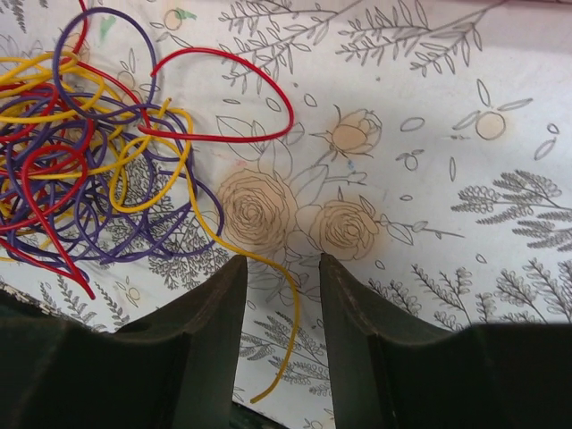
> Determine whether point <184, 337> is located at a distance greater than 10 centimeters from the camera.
no
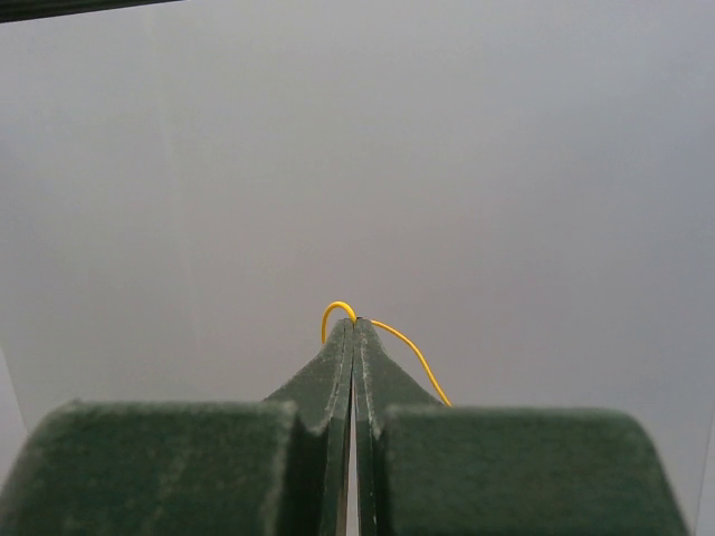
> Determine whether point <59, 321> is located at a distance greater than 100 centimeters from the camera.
no
